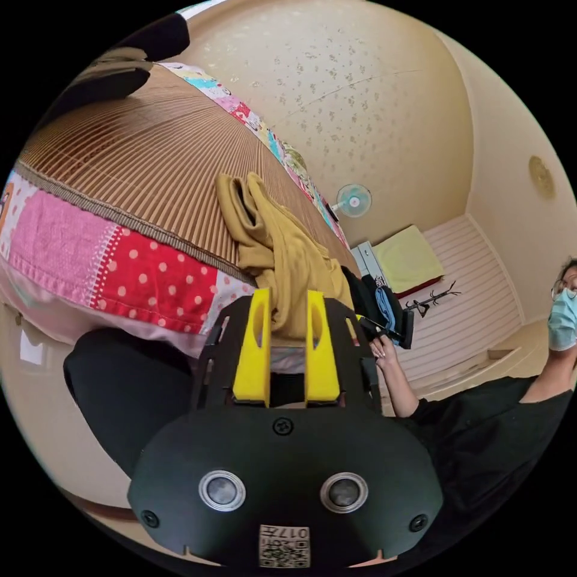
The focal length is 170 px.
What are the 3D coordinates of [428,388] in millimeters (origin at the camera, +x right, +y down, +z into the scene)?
(2232, 1525, 1960)

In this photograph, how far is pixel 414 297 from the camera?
2.571 metres

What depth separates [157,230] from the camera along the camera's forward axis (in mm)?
152

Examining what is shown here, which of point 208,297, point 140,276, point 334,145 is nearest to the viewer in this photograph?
point 140,276

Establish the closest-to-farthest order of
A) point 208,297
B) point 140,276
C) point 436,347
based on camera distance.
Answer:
point 140,276 → point 208,297 → point 436,347

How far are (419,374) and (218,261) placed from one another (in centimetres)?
335.7

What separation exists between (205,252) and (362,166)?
234.1cm

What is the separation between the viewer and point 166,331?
16.3cm

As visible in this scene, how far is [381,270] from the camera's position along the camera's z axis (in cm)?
271.0

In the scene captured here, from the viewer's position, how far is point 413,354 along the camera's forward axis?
2.374m

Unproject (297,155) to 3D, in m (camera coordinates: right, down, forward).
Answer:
(0.062, -1.412, 1.374)

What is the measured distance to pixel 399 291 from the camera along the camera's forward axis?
8.256ft

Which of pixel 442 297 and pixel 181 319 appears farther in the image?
pixel 442 297

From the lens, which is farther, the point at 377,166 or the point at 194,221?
the point at 377,166

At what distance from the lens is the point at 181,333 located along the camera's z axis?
176 millimetres

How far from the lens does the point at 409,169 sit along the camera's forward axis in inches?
62.78

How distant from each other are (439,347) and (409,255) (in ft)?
5.598

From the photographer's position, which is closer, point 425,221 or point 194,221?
point 194,221

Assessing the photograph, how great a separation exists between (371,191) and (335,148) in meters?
0.848

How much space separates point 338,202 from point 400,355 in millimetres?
2632

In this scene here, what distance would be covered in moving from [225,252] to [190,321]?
11.6 centimetres

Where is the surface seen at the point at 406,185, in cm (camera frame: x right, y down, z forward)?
(169.1, -161.1, 182.7)

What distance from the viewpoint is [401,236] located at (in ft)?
8.857
